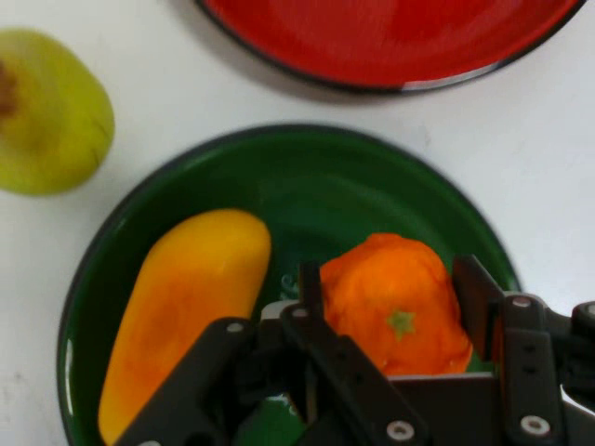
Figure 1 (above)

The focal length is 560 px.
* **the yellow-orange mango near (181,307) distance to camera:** 24.6 centimetres.
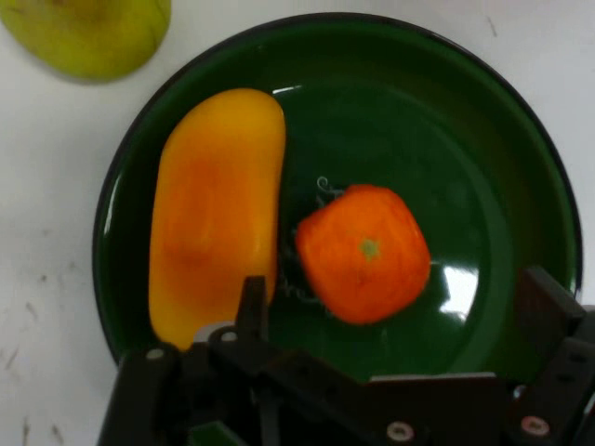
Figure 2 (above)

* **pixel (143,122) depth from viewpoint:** 26.4 centimetres.
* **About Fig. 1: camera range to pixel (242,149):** 27.7 centimetres.
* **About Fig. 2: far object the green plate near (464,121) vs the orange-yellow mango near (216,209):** The green plate.
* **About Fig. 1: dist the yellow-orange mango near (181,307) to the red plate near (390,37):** 17.6 centimetres.
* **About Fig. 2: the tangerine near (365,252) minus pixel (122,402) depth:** 12.6 centimetres.
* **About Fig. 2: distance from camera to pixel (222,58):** 26.4 centimetres.
